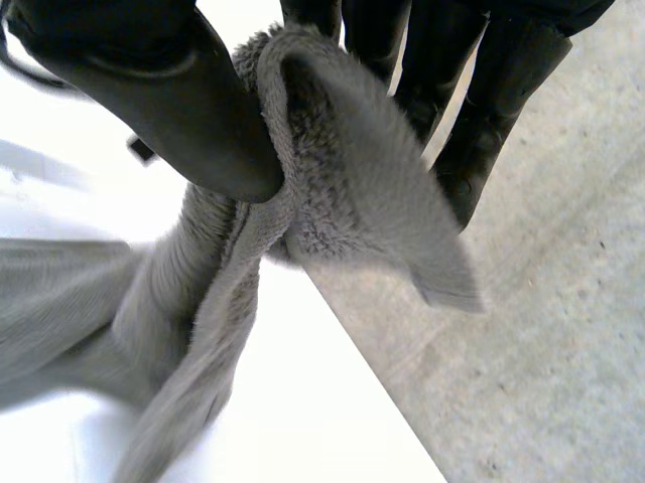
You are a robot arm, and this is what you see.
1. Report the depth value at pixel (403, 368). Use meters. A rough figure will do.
It's roughly 0.72 m from the lens.
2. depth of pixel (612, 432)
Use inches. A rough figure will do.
Approximately 21 in.
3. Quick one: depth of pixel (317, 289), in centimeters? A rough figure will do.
Approximately 88 cm.
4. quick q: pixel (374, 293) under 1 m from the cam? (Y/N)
Y
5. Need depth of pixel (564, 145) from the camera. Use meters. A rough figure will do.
0.65 m.
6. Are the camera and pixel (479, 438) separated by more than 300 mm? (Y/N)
Y
